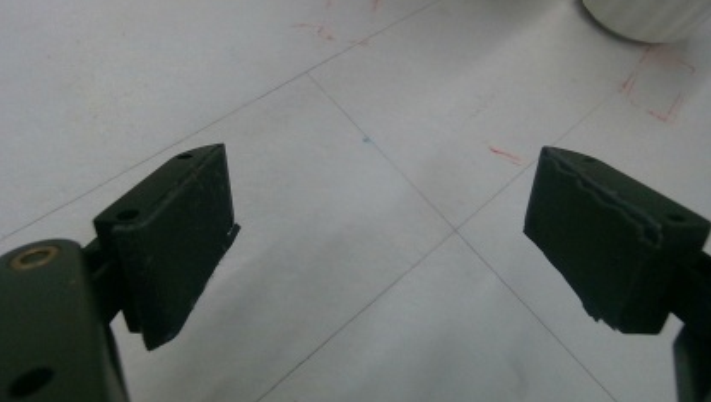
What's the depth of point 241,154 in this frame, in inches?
5.7 in
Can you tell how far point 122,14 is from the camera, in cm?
17.1 cm
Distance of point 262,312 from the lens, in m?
0.122 m
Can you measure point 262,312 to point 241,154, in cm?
6.1 cm
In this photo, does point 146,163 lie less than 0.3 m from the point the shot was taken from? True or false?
true
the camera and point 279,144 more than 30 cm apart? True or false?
false
